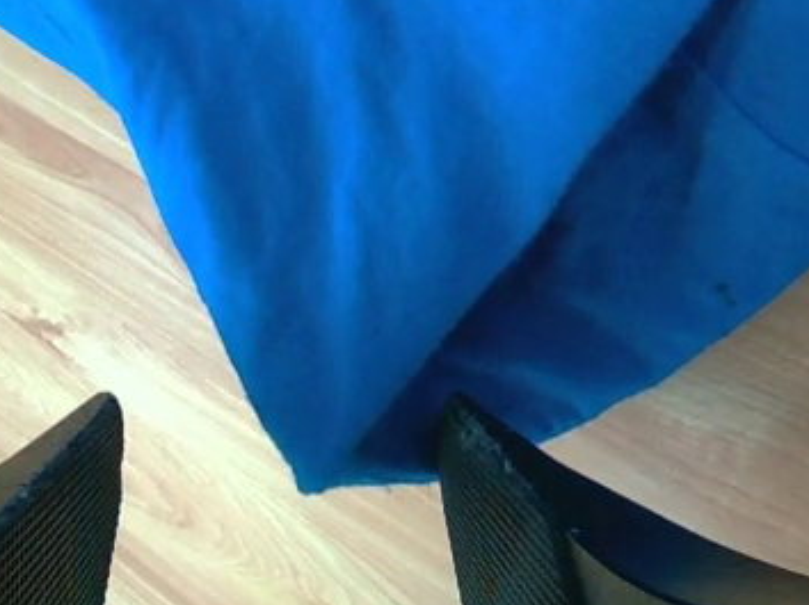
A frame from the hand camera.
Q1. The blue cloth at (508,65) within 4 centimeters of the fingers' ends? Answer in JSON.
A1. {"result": false}

